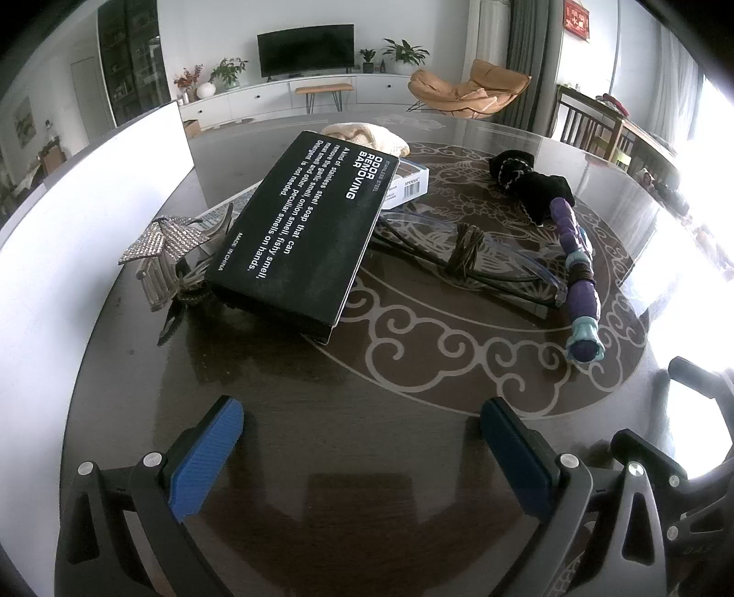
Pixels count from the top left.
Q: Verify: the spot at pixel column 555, row 205 has smaller depth from the camera than the rhinestone hair clip @ column 165, row 248.
A: No.
Q: Camera distance of the dark patterned table @ column 367, row 459, in cm?
A: Roughly 10.6cm.
Q: please estimate depth for the spot at pixel column 573, row 441
(Unit: cm)
A: That's 10.3cm.
Q: The spot at pixel column 242, row 330 is less than 6cm from camera, true?
A: No.
Q: what's the real distance the rhinestone hair clip @ column 165, row 248 to the spot at pixel column 555, row 205
(Unit: cm)
A: It's about 22.4cm.
Q: distance camera the spot at pixel column 293, row 220
(Unit: cm)
A: Its depth is about 11.8cm.
Q: Tell me the distance from the viewpoint to the spot at pixel column 407, row 98. (Unit: cm)
A: Somewhere near 200.2cm.
Q: how far is it the dark patterned table @ column 367, row 459 to the spot at pixel column 573, row 441
(Unit: cm)
A: 10.4cm
